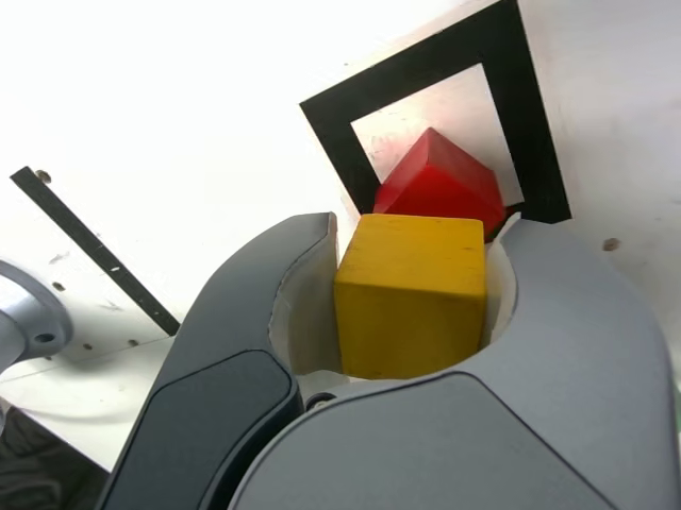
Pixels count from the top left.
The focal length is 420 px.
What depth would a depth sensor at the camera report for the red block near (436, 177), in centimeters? Approx. 16.3 centimetres.
